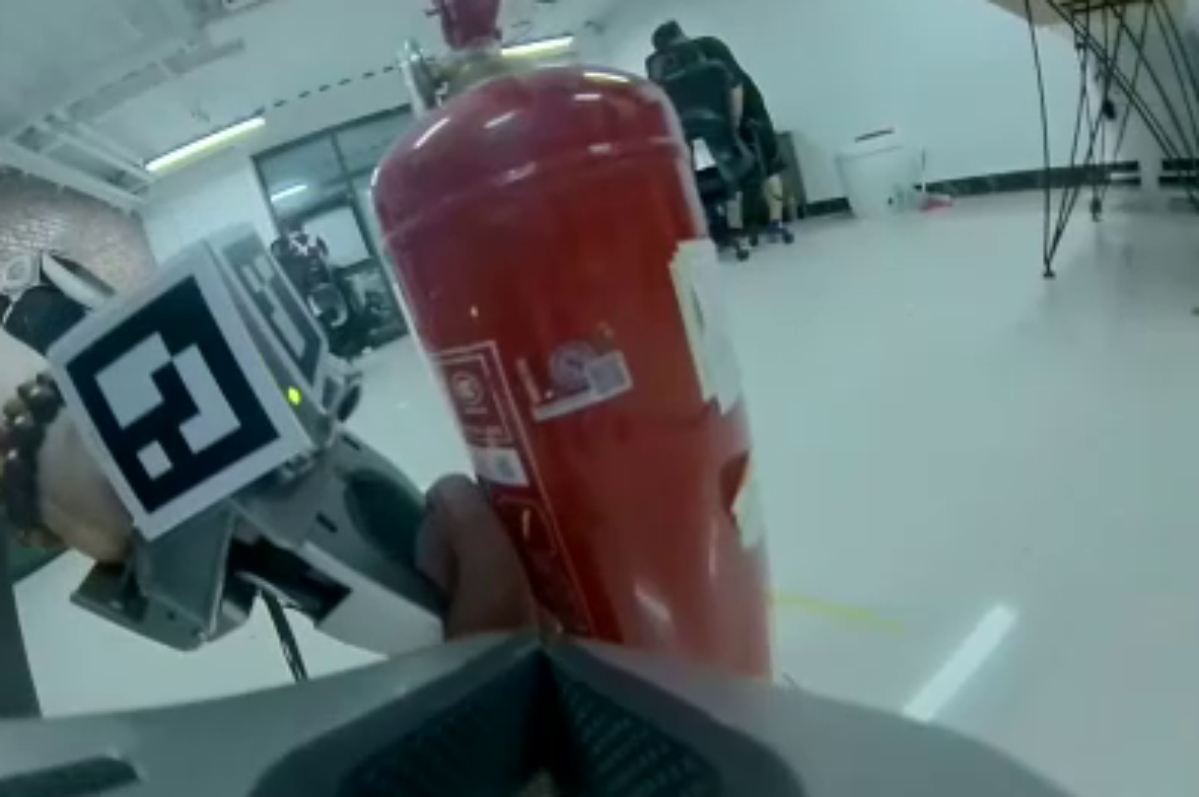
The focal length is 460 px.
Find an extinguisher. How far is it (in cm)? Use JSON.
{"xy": [543, 226], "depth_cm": 12.9}
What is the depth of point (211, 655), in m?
0.529
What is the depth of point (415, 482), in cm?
91.5
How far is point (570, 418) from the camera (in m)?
0.145
